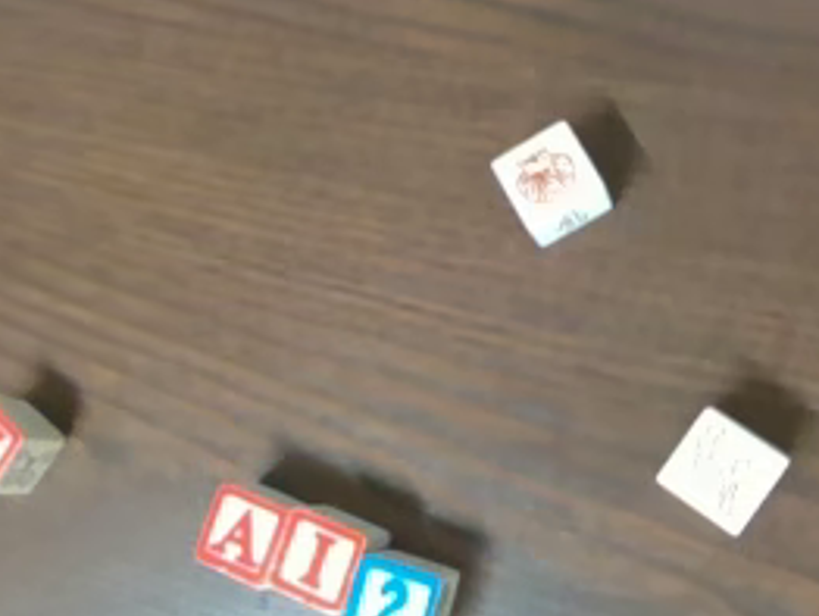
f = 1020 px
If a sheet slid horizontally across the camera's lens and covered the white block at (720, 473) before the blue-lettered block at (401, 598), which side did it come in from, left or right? right
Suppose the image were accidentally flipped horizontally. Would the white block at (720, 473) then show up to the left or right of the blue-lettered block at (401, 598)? left
